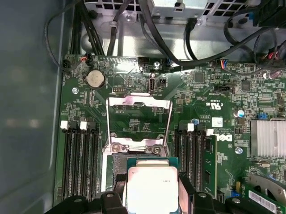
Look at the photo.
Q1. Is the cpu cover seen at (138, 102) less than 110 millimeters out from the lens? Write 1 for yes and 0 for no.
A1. 0

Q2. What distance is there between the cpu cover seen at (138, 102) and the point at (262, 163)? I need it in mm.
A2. 163 millimeters

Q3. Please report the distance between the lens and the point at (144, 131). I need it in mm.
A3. 206 millimeters

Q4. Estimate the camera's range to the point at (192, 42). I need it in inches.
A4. 9.1 inches

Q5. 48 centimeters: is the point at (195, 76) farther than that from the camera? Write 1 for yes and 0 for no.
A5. 0

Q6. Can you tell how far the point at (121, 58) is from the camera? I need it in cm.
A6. 21.3 centimeters

